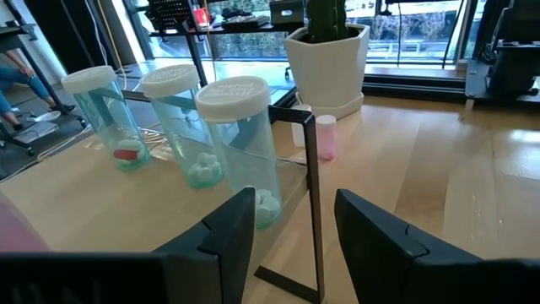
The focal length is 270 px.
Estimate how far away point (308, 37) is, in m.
0.49
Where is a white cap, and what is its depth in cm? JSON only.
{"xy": [233, 98], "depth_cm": 9.6}
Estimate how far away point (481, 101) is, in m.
0.46
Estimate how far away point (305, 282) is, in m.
0.25
